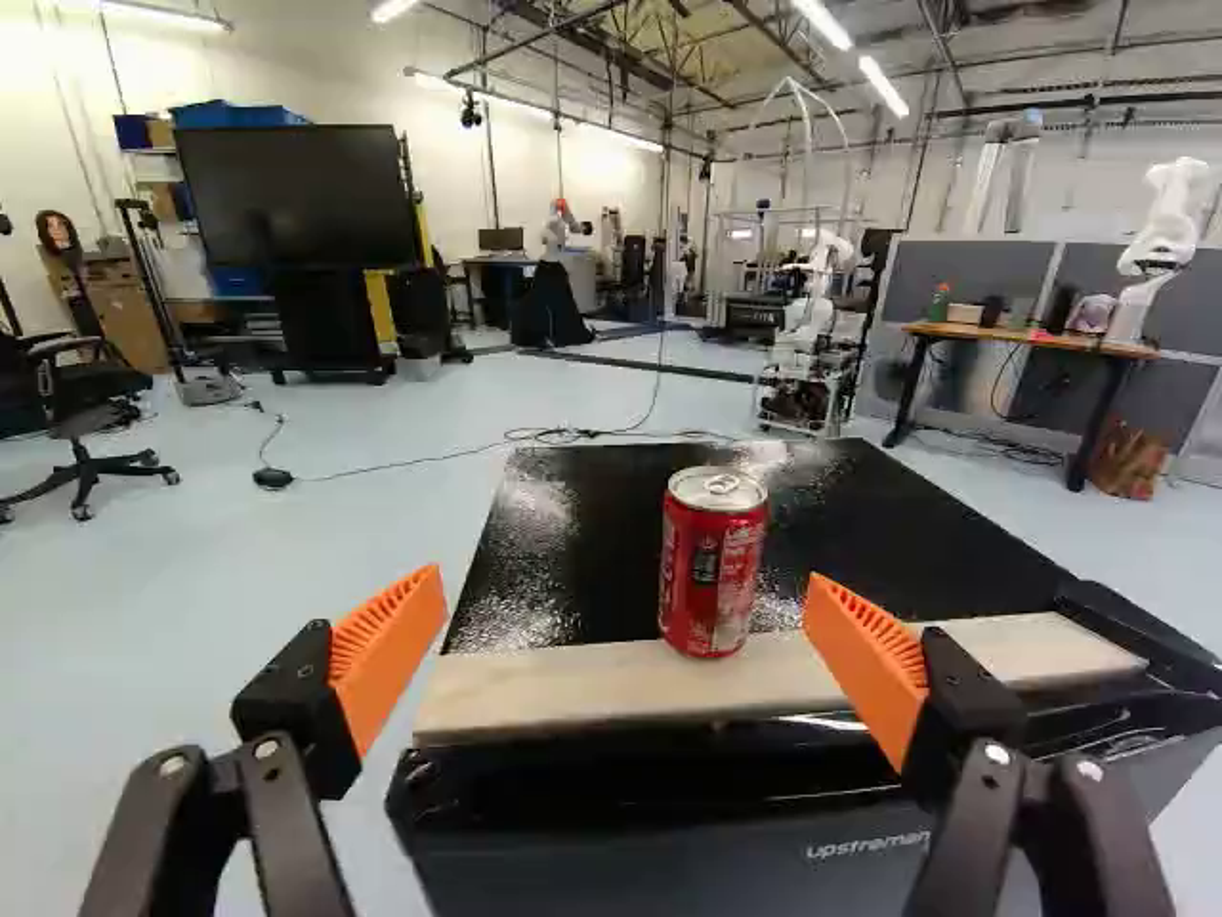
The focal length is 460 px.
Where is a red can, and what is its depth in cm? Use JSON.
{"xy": [716, 572], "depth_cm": 24.0}
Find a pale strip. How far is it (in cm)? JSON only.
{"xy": [556, 694], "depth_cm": 25.0}
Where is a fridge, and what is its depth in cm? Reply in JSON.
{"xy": [659, 831], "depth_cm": 21.7}
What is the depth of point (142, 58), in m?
3.58
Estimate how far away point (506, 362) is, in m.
4.90
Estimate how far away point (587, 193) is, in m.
7.38
